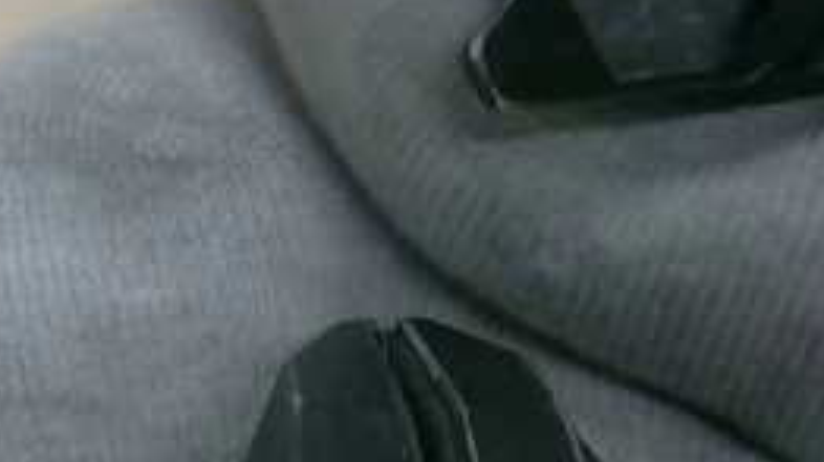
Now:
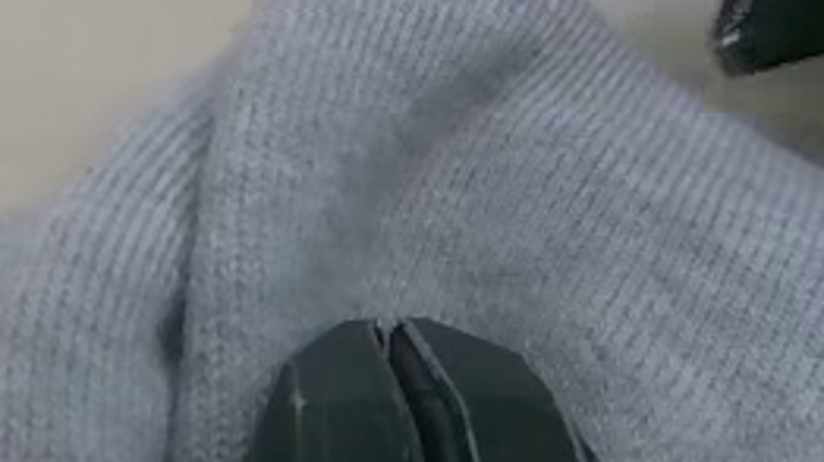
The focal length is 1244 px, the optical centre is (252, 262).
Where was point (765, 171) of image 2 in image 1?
moved
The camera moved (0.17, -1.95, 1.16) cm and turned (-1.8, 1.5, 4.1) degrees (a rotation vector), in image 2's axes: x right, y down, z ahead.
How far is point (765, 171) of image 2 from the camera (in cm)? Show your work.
Match in image 1: it moved, so can't triangulate
Estimated depth ≈ 11.2 cm
